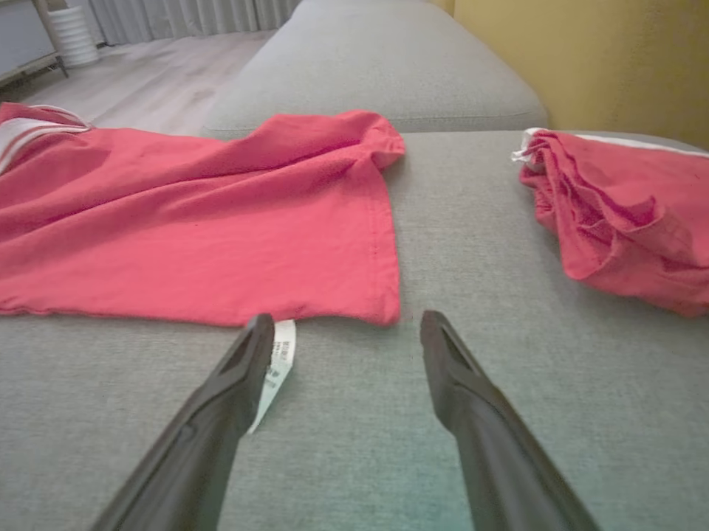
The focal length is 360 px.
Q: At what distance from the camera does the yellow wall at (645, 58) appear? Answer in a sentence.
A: The distance between the lens and the yellow wall at (645, 58) is 437 mm.
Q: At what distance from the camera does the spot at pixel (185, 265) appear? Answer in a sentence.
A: The distance between the lens and the spot at pixel (185, 265) is 216 mm.
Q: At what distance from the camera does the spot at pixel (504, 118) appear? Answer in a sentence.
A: The distance between the lens and the spot at pixel (504, 118) is 534 mm.
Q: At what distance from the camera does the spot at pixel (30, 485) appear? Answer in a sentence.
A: The distance between the lens and the spot at pixel (30, 485) is 133 mm.
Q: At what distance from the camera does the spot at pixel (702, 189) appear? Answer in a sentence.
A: The distance between the lens and the spot at pixel (702, 189) is 187 mm.
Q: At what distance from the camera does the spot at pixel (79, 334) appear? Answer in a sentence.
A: The distance between the lens and the spot at pixel (79, 334) is 184 mm.
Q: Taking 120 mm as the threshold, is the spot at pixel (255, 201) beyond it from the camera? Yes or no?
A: Yes.
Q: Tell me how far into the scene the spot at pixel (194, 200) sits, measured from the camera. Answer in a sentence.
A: The spot at pixel (194, 200) sits 249 mm from the camera.
